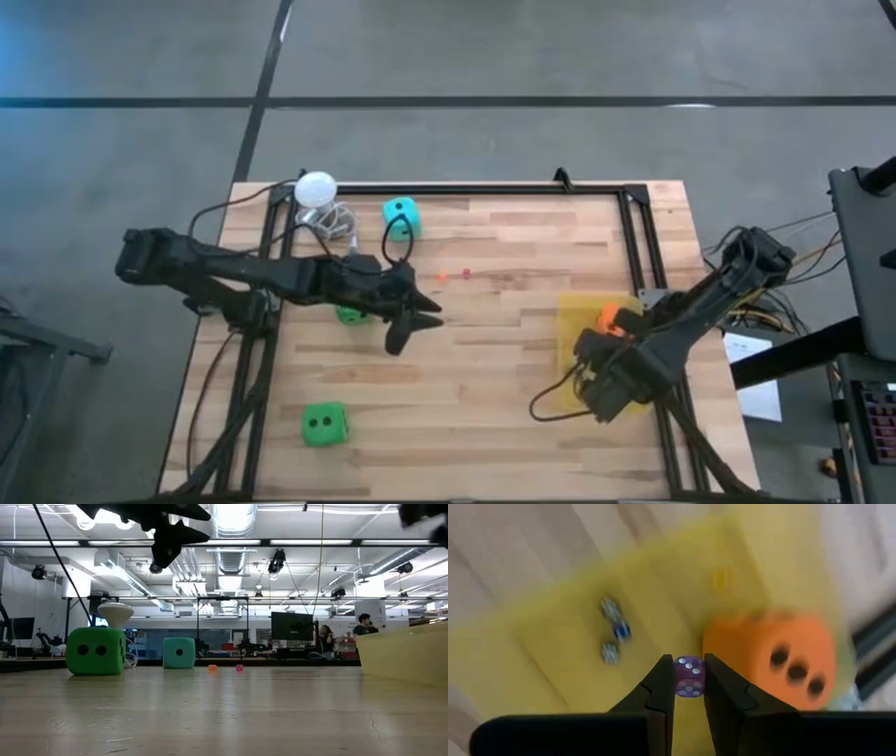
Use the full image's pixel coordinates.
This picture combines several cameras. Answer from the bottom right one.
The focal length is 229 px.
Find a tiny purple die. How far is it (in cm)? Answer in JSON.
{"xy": [689, 677], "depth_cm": 9.7}
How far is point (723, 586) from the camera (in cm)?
23.0
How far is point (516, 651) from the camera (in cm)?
18.6
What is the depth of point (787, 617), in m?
0.170
